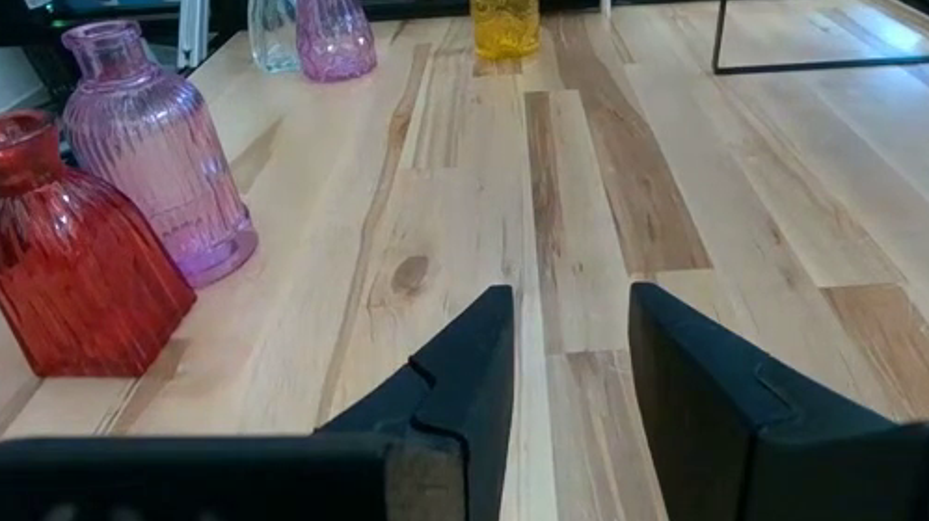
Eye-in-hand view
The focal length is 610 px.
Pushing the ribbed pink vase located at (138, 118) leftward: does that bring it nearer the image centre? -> no
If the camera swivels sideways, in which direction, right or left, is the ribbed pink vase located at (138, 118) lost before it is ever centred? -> right
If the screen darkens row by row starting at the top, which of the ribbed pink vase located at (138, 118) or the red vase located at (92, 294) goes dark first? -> the ribbed pink vase
